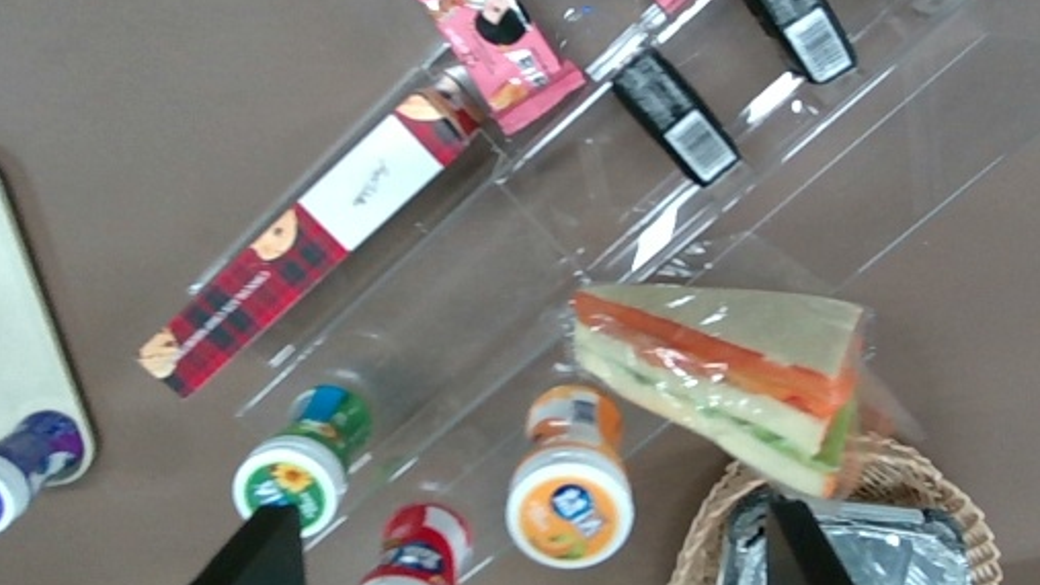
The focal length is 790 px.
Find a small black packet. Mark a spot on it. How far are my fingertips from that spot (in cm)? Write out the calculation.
Where the fingertips would meet: pixel (542, 509), depth ~ 15.5 cm
Small black packet: pixel (653, 91), depth ~ 38.3 cm
Forward = object depth - fingertip depth = 38.3 - 15.5 = 22.8 cm
Right of the fingertips ~ 3.9 cm
Down from the fingertips ~ -12.4 cm
Straight-line distance = sqrt(forward**2 + right**2 + down**2) = sqrt(22.8**2 + 3.9**2 + (-12.4)**2) = 26.2 cm
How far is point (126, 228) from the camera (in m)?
0.558
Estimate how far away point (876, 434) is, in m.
0.571
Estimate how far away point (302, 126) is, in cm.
53.6
